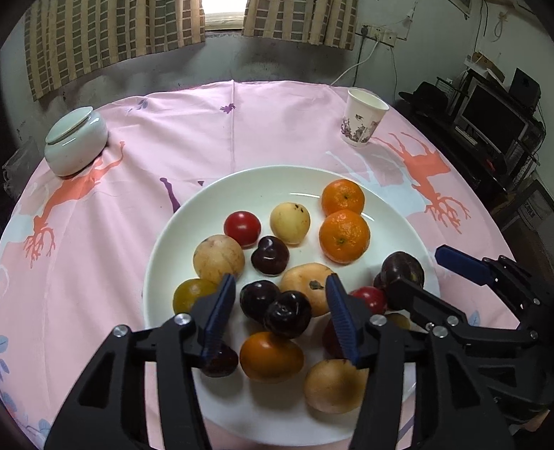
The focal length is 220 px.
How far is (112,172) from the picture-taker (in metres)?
0.253

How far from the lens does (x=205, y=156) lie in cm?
28.7

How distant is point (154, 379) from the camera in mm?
123

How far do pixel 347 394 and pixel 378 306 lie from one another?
7.3 centimetres

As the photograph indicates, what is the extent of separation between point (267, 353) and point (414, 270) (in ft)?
0.409

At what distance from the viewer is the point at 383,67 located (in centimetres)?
84.1

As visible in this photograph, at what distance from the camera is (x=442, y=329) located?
2.44 inches

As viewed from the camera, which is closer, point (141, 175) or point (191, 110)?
point (141, 175)

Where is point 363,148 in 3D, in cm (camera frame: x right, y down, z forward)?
(14.6, -12.8, 33.2)

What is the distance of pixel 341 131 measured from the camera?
342 millimetres

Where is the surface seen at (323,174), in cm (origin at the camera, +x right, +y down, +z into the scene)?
(5.2, -5.6, 23.7)

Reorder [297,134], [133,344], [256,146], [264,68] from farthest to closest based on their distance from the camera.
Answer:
[264,68] > [297,134] > [256,146] > [133,344]

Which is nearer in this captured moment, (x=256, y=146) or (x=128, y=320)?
(x=128, y=320)

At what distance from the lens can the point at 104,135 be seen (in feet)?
0.908

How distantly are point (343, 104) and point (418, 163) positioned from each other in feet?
0.713

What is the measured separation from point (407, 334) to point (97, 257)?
0.887ft

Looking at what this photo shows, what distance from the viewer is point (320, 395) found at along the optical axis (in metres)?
0.104

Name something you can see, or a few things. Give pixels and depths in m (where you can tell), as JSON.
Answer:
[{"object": "dark plum", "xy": [287, 314], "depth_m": 0.123}, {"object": "white plate", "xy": [265, 188], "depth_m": 0.228}, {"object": "pink patterned cloth", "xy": [244, 131], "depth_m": 0.328}, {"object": "paper cup", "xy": [363, 122], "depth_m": 0.297}, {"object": "pale green lidded jar", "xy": [74, 145]}, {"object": "monitor", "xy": [494, 116]}]
